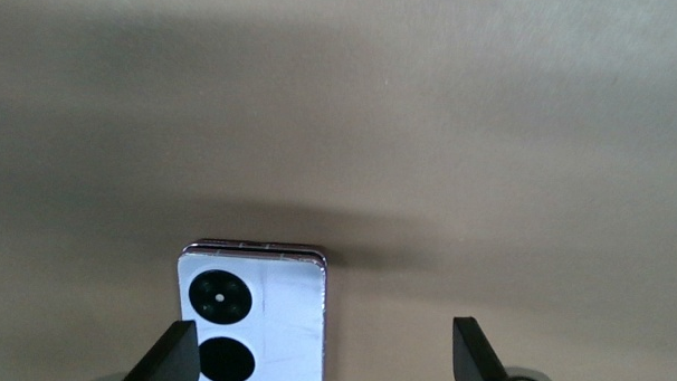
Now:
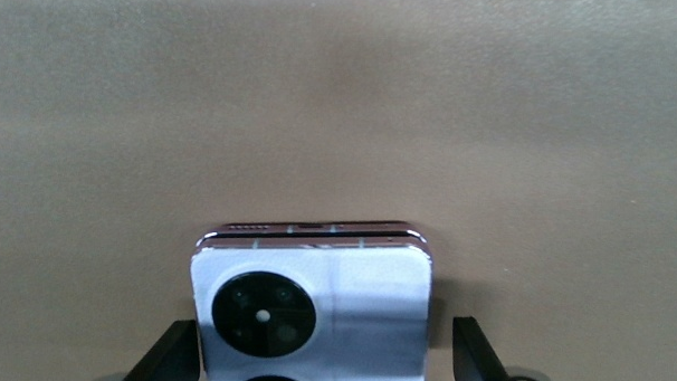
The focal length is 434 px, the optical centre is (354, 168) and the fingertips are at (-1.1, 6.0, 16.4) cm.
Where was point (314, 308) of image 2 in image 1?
[251, 295]
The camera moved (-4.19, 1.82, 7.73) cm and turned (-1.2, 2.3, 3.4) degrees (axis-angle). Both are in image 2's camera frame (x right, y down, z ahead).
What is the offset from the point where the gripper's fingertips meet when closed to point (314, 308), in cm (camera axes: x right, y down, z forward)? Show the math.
Same point in image 1: (251, 295)
Lens distortion: small
Corrected for the turn = (251, 295) rotated by (1.2, -2.3, -3.4) degrees = (241, 293)
Disparity in x = 241 - 314 = -73 px
Pixels from centre = 241 - 354 = -113 px
Depth = (focal length × move right - pixels from centre × move ahead) / disparity = (434 × (-4.19) - (-113) × 7.73) / (-73) = (-1818.46 - (-873.49)) / (-73) = -944.97 / (-73) = 12.9 cm
Right of the camera = (x - centre x) × depth / focal length = (314 - 354) × 12.9 / 434 = -1.2 cm
Down from the camera = (y - centre y) × depth / focal length = (308 - 168) × 12.9 / 434 = 4.2 cm
Offset = (right, down, depth) - fingertips = (-1.2, 4.2, 12.9) - (-1.1, 6.0, 16.4) = (-0.1, -1.8, -3.5) cm
Between the fingers? no
